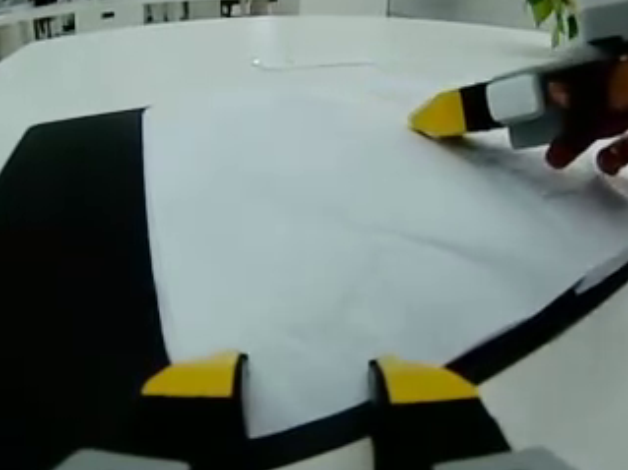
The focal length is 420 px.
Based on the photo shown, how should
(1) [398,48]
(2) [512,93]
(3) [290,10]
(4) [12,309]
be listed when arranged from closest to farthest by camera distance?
(4) [12,309], (2) [512,93], (1) [398,48], (3) [290,10]

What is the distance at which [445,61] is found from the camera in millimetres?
555

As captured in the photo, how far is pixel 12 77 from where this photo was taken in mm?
456

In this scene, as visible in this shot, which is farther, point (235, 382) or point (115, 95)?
point (115, 95)

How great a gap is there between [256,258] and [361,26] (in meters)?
0.849

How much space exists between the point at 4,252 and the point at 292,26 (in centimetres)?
78.2

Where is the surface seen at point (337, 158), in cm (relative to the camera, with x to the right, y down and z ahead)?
(1.4, -4.6, 24.5)

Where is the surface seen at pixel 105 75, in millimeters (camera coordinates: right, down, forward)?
(-260, -189, 437)

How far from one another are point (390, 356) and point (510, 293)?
0.059 meters

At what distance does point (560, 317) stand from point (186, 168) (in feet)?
0.697

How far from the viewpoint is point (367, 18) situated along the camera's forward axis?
101.2 cm

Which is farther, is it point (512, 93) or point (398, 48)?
point (398, 48)

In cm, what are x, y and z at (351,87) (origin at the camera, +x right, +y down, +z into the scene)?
(3.5, -13.5, 36.2)

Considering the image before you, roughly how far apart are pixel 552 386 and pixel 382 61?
491 mm

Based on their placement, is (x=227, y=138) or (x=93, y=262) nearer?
(x=93, y=262)

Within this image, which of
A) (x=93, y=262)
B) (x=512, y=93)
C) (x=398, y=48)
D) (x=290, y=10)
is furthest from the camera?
(x=290, y=10)

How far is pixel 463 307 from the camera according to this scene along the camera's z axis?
146 millimetres

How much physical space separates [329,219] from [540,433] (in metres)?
0.130

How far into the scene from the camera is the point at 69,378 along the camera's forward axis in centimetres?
11.6

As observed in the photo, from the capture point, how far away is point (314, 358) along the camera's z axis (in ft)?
0.430

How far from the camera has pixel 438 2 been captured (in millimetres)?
2897

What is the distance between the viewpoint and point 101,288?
0.153 m

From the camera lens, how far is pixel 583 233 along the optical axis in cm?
17.6
